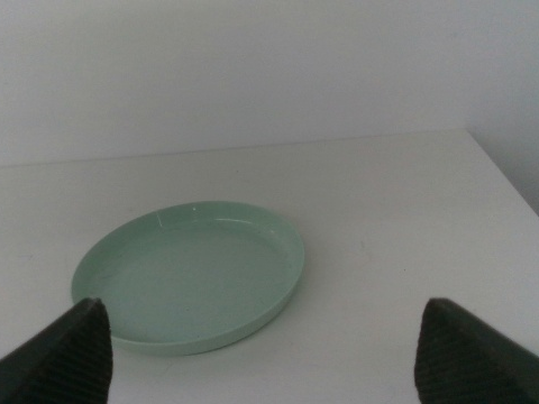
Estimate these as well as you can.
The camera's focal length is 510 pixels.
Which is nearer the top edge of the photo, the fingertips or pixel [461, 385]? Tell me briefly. The fingertips are closer to the top edge than pixel [461, 385].
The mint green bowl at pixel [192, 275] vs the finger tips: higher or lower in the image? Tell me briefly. The mint green bowl at pixel [192, 275] is higher in the image.
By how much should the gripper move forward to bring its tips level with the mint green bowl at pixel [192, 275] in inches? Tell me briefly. Roughly 10.4 in ahead of the tips.
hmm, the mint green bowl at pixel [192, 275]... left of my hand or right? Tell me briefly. Left, judging by the image.
